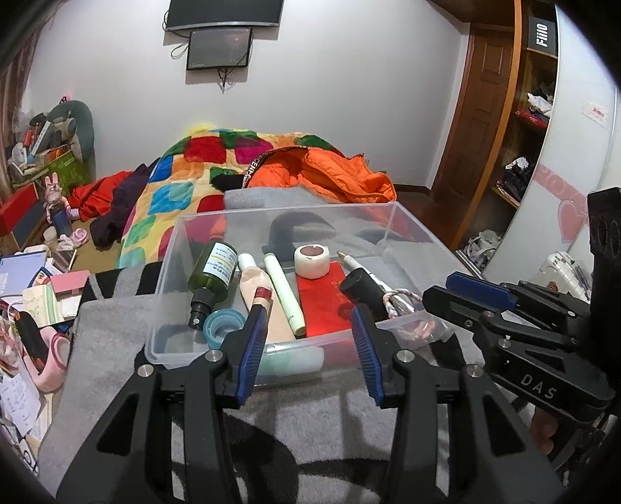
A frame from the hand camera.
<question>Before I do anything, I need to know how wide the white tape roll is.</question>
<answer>0.039m</answer>
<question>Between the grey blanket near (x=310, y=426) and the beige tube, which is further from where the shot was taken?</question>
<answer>the beige tube</answer>
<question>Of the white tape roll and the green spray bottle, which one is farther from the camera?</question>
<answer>the white tape roll</answer>
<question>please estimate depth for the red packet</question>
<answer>0.227m</answer>
